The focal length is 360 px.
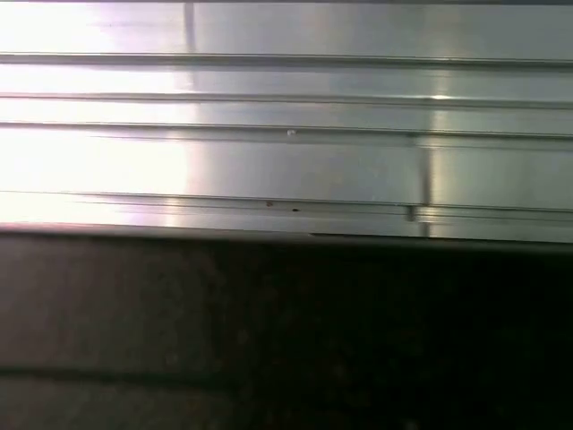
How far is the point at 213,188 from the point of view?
213 millimetres

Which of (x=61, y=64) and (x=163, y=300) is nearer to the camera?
(x=163, y=300)

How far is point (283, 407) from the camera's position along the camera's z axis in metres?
0.157

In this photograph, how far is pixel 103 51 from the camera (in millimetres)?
204

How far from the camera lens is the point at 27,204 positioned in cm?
21.6

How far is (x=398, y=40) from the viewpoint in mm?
199

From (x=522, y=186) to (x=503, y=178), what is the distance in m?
0.012

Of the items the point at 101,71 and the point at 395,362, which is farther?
the point at 101,71

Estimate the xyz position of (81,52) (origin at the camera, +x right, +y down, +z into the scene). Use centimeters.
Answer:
(-11.9, -9.6, 20.5)

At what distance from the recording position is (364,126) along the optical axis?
20.5 cm

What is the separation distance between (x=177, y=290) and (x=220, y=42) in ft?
0.456

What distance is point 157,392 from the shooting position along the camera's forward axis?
164mm

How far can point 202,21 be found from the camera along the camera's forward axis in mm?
200

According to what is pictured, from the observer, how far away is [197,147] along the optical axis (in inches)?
8.29

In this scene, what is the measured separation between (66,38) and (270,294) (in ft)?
0.618

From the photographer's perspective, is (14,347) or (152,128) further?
(152,128)

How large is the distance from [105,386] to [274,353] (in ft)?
0.272

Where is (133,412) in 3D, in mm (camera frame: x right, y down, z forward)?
(-72, 91, 165)

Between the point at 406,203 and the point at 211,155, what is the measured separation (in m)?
0.118

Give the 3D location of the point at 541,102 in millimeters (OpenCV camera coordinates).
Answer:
(144, -65, 199)

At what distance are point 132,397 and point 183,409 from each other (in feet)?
0.082
